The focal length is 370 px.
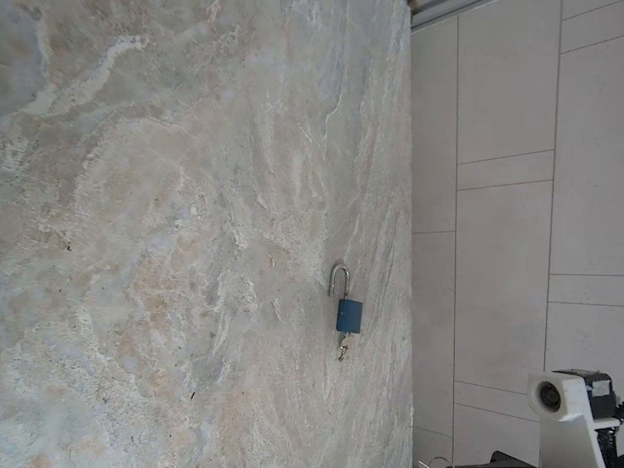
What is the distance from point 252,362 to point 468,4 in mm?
587

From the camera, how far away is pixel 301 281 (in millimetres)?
374

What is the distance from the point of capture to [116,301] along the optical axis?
213 millimetres

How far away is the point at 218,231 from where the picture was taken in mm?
286

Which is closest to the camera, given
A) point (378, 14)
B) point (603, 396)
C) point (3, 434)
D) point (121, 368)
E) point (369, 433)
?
point (3, 434)

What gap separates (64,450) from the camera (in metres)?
0.181

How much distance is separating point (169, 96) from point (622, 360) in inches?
25.05

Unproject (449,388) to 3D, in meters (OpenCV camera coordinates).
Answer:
(0.236, 0.257, 0.666)

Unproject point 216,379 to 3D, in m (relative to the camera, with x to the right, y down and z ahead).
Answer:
(-0.077, 0.107, 0.275)

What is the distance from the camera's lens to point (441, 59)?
66.3 centimetres

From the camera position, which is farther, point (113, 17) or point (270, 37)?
point (270, 37)

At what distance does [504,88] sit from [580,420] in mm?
461

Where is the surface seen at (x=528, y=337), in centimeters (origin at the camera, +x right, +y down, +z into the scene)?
(32.2, 15.1, 60.5)

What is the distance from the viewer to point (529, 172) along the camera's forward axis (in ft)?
1.979

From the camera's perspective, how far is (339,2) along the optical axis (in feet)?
1.466

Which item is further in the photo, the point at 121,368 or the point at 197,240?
the point at 197,240

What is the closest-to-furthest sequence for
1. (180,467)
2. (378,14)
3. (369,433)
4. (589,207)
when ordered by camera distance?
1. (180,467)
2. (369,433)
3. (378,14)
4. (589,207)

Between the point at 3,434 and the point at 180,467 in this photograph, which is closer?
the point at 3,434

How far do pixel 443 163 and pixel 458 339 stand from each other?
0.276 meters

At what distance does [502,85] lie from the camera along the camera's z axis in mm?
619

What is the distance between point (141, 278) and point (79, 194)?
2.34 inches

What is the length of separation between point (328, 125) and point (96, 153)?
0.856 feet

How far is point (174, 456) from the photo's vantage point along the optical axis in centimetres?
24.0
